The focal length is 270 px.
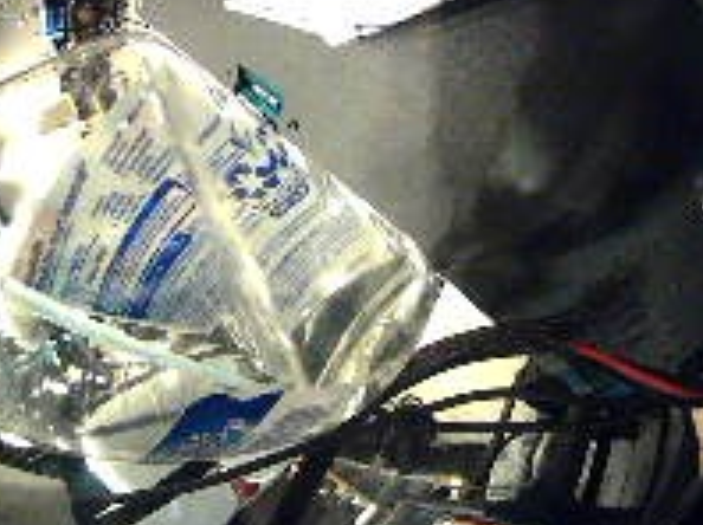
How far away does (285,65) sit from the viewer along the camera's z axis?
21.7 centimetres

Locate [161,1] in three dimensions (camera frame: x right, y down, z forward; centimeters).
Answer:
(-34.8, -45.6, 25.1)

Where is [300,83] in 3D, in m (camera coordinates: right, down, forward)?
(-0.049, -0.177, 0.222)

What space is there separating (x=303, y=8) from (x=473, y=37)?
132 mm

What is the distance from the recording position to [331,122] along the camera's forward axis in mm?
230

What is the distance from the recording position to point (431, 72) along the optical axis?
159 mm

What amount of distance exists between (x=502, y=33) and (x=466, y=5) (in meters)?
0.031

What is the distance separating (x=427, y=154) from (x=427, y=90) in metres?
0.051

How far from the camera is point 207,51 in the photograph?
262 mm

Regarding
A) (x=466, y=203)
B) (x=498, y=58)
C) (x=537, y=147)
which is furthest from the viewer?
(x=466, y=203)

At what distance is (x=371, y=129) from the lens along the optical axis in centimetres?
21.4

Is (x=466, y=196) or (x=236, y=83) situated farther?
(x=236, y=83)

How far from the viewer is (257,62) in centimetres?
23.2

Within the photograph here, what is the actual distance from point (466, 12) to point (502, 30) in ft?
0.090

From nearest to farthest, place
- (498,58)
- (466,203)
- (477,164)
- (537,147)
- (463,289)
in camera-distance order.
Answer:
(498,58)
(537,147)
(477,164)
(466,203)
(463,289)

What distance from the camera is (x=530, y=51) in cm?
11.6

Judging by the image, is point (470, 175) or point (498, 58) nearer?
point (498, 58)

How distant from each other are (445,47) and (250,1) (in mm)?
190

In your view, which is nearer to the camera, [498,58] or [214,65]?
[498,58]

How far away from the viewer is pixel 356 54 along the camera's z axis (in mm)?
177

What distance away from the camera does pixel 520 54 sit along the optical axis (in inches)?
4.78

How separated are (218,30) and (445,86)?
12.10 inches

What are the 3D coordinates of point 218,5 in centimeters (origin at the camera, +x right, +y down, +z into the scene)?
(-16.7, -31.8, 20.6)
